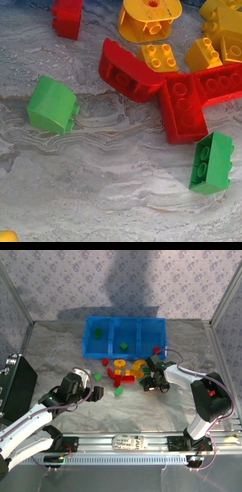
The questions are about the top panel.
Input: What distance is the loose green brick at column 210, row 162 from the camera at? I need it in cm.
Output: 21.5 centimeters.
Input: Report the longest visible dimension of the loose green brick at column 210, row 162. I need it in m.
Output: 0.054 meters.
